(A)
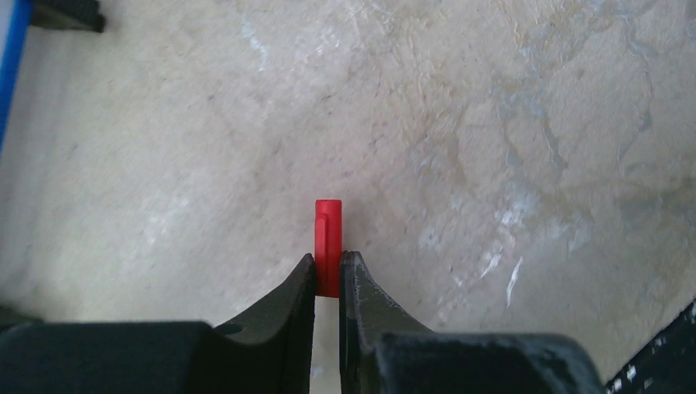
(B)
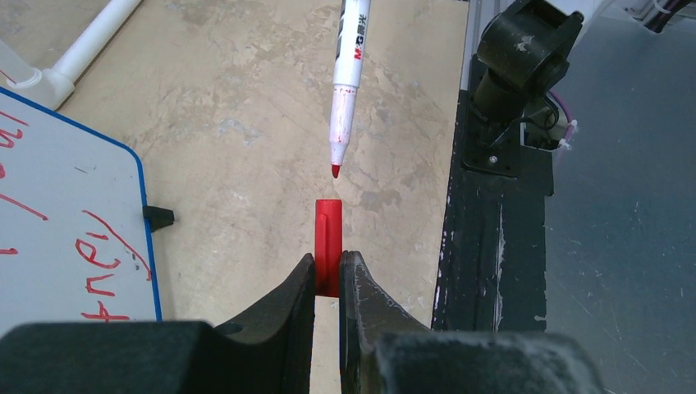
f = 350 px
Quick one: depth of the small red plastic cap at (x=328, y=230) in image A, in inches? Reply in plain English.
Around 5.5 in.
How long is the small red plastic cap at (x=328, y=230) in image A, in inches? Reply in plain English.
It measures roughly 1.5 in.
